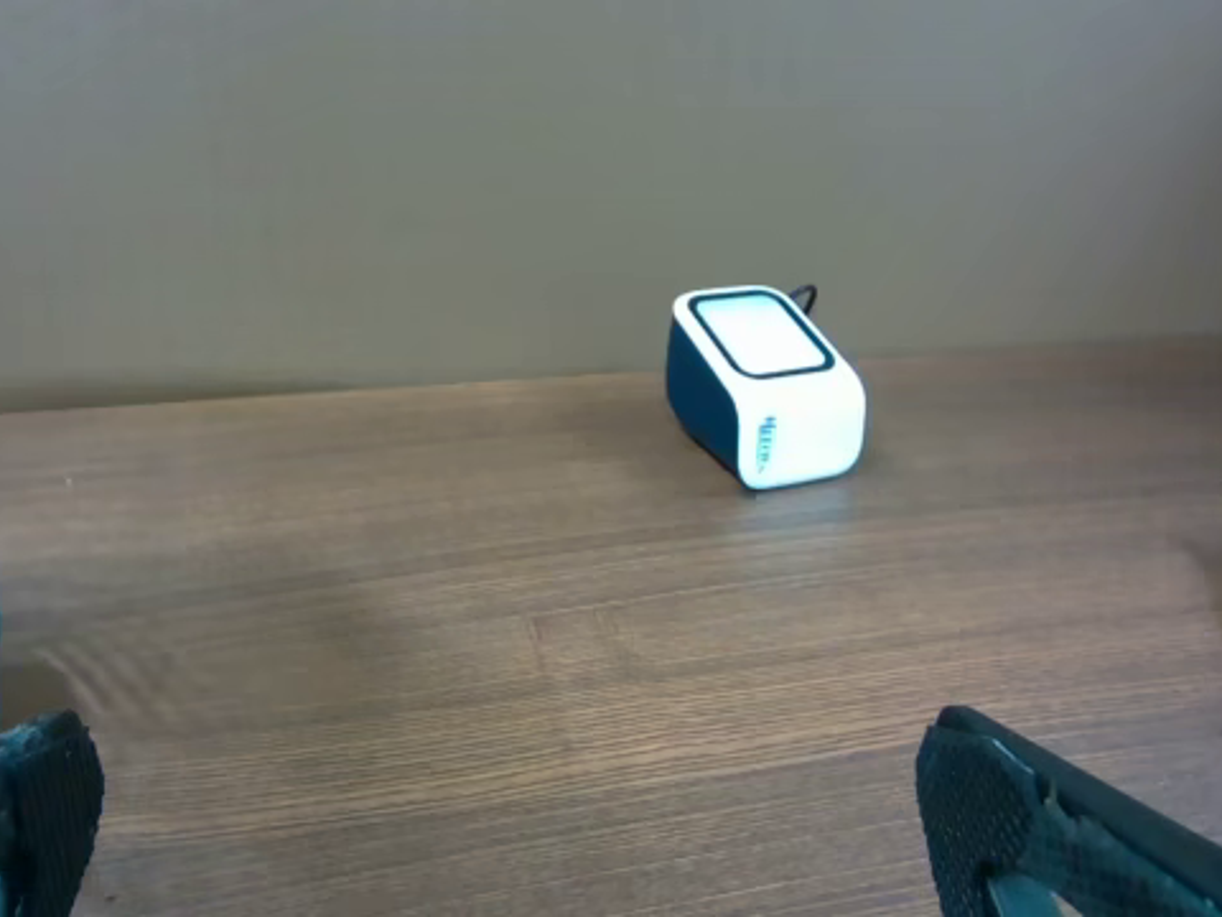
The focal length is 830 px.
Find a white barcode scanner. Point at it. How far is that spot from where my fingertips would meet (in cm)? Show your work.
Where the fingertips would meet: at (506, 754), depth ≈ 9.5 cm
White barcode scanner: at (762, 385), depth ≈ 47.5 cm
Forward = object depth - fingertip depth = 47.5 - 9.5 = 38.0 cm
Right of the fingertips ≈ 14.3 cm
Down from the fingertips ≈ -7.7 cm
Distance = sqrt(forward^2 + right^2 + down^2) = sqrt(38.0^2 + 14.3^2 + (-7.7)^2) = 41.3 cm
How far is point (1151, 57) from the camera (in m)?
0.603
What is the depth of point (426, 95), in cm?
53.0
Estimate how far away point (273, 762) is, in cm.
31.2
